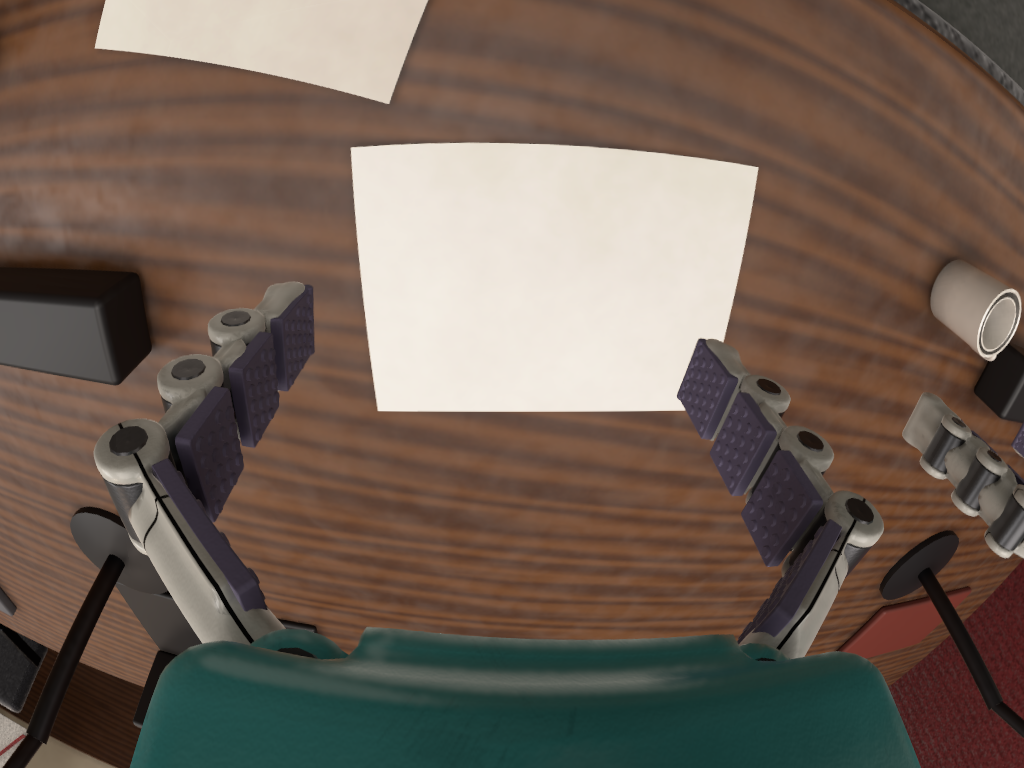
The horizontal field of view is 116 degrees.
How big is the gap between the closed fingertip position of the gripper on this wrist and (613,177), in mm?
314

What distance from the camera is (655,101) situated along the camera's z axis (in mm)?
368

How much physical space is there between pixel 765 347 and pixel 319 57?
518 millimetres

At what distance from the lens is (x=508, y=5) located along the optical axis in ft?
1.059

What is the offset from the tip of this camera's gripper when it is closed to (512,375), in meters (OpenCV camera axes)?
(0.002, 0.004, 0.357)

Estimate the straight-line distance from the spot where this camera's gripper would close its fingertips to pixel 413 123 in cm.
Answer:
31.3

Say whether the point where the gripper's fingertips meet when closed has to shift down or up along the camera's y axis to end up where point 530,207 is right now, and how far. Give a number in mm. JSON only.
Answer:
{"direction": "up", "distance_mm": 138}

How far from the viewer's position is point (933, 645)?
1.195 meters

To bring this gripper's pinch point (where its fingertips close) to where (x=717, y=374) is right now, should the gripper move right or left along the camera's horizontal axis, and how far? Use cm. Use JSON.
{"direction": "right", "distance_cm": 6.0}

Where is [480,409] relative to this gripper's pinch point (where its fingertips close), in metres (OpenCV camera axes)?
(-0.032, 0.039, 0.379)

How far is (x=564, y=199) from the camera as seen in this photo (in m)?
0.412

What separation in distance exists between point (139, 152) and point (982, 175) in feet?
3.023

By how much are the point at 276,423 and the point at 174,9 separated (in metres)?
0.449

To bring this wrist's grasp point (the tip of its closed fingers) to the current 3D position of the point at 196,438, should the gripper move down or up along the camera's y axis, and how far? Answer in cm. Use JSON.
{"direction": "down", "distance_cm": 2.2}

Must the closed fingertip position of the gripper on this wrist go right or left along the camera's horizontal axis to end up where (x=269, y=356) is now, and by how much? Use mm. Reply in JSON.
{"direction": "left", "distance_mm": 56}

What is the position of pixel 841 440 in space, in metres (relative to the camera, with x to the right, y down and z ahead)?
(0.450, 0.077, 0.587)

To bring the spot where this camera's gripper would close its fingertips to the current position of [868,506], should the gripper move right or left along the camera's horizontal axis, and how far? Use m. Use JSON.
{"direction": "right", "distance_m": 0.079}

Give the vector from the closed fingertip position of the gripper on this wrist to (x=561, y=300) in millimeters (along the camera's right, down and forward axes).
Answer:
(47, -65, 315)

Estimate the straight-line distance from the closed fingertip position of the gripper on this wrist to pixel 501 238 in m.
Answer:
0.303

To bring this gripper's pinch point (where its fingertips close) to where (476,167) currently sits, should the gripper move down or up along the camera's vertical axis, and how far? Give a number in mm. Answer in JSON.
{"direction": "up", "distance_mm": 168}
